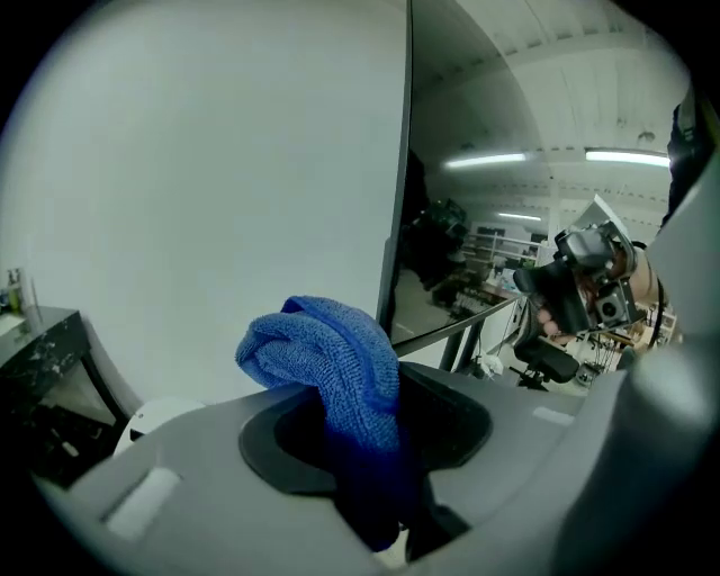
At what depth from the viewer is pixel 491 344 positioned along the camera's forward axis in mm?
1499

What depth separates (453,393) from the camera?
0.060 meters

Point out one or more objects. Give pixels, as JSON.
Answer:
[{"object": "cloth", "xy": [332, 358]}]

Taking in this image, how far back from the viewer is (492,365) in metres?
0.614
